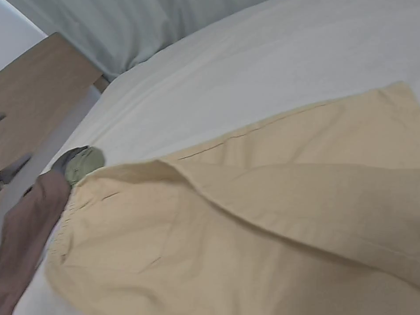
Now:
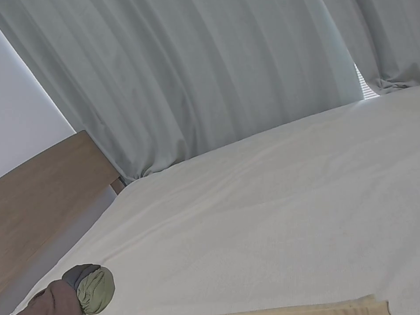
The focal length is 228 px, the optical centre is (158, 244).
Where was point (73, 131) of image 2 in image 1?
[44, 35]
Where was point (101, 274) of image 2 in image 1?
[89, 151]
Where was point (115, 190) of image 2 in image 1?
[99, 89]
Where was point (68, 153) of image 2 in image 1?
[43, 57]
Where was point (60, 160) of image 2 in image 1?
[35, 65]
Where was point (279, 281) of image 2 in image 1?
[289, 92]
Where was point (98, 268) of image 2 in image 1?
[85, 148]
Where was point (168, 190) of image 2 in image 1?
[156, 69]
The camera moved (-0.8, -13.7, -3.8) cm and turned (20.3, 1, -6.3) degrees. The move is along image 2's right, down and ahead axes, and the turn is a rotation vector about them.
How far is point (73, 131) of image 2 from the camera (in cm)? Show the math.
Same point in image 1: (44, 35)
Lens distortion: too large to triangulate
Depth by eye: about 137.0 cm
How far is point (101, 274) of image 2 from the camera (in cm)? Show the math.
Same point in image 1: (89, 151)
Lens distortion: too large to triangulate
Depth by eye: about 62.5 cm
